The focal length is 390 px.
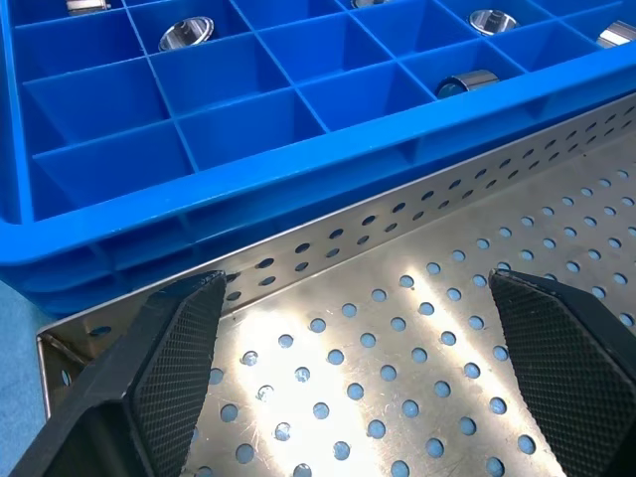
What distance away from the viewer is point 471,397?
0.156 m

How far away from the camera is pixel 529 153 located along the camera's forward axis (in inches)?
7.72

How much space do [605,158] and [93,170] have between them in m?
0.283

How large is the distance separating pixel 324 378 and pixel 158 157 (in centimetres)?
12.1

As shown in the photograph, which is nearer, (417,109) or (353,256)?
(417,109)

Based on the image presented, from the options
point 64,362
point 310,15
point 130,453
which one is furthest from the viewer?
point 310,15

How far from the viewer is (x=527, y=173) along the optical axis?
21.9 cm

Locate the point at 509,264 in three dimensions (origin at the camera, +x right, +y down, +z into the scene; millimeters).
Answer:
(97, 14, 193)

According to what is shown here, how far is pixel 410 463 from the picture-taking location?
5.60 inches

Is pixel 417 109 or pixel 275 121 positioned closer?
pixel 417 109

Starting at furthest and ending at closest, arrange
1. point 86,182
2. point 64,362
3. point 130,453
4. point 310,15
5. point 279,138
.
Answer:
point 310,15 → point 279,138 → point 86,182 → point 64,362 → point 130,453

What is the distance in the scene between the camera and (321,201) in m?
0.157

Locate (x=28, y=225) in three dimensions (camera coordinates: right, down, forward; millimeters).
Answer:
(-84, -3, 115)

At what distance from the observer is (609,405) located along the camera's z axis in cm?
6.2

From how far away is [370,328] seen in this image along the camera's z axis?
0.170 meters

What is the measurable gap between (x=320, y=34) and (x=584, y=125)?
6.08 inches

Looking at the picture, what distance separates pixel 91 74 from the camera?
18.8cm

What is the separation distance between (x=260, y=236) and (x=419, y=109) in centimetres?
8.0

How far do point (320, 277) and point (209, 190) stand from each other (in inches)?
2.94

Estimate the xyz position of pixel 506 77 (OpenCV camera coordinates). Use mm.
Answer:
(106, -88, 214)

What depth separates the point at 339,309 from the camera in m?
0.173

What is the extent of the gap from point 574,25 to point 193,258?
26.2 cm
